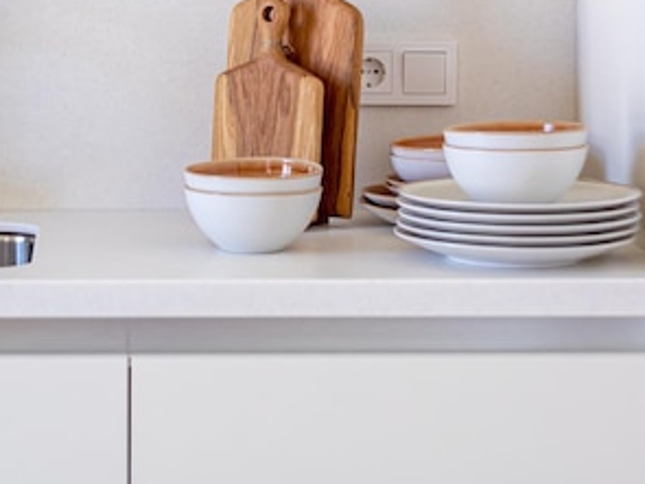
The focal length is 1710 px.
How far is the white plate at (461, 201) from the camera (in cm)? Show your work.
Opposite edges: (397, 196), (641, 196)
True size ≈ 29.0 cm
Apparent size = 641 - 397 = 244 px
Distance = focal length × true size / apparent size = 1710 × 29.0 / 244 = 203.2 cm
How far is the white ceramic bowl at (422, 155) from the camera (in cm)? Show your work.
Opposite edges: (389, 159), (445, 159)
True size ≈ 7.6 cm
Apparent size = 445 - 389 = 56 px
Distance = focal length × true size / apparent size = 1710 × 7.6 / 56 = 232.1 cm
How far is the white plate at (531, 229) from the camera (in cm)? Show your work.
Opposite edges: (397, 228), (637, 228)
True size ≈ 27.5 cm
Apparent size = 637 - 397 = 240 px
Distance = focal length × true size / apparent size = 1710 × 27.5 / 240 = 195.9 cm
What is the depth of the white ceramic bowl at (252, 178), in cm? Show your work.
Opposite edges: (184, 175), (321, 175)
True size ≈ 16.7 cm
Apparent size = 321 - 184 = 137 px
Distance = focal length × true size / apparent size = 1710 × 16.7 / 137 = 208.4 cm
